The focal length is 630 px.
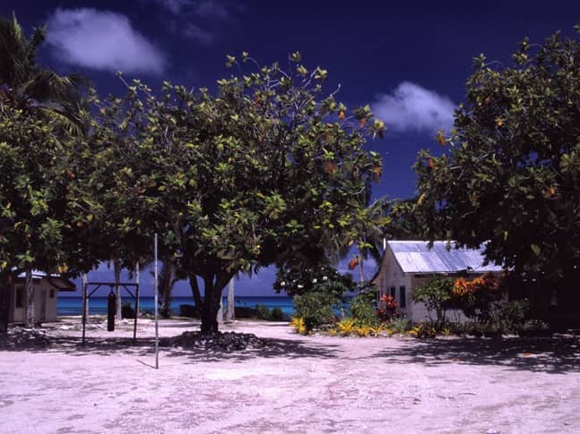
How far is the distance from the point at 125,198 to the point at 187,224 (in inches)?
82.7

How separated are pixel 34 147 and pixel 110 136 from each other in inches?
90.7

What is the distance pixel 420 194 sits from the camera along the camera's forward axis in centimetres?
1790

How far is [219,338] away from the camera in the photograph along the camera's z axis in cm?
2075

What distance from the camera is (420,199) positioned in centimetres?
1715

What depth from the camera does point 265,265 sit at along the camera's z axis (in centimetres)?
2085

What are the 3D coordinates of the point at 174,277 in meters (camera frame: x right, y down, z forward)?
(-9.98, 5.26, 54.55)

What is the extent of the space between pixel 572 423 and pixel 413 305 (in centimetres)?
2155

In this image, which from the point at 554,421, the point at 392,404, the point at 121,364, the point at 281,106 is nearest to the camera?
the point at 554,421

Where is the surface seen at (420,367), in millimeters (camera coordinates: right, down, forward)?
(3239, 3726, 15519)

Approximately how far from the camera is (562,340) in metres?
22.9

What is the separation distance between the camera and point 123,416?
9.13 m

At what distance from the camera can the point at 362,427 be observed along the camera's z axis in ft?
27.4

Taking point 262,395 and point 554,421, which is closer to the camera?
point 554,421

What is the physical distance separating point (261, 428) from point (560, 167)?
400 inches

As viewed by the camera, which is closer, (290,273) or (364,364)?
(364,364)

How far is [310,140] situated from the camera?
18.4 m

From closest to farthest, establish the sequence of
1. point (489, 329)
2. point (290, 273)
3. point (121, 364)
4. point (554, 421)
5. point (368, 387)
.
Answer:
point (554, 421) → point (368, 387) → point (121, 364) → point (489, 329) → point (290, 273)

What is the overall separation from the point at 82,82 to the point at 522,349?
69.9 feet

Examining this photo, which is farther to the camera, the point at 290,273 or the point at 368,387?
the point at 290,273

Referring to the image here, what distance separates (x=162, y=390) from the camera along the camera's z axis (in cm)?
1160

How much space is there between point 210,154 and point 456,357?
925cm

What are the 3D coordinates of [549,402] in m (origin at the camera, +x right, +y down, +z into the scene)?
(4.22, 3.03, 10.19)
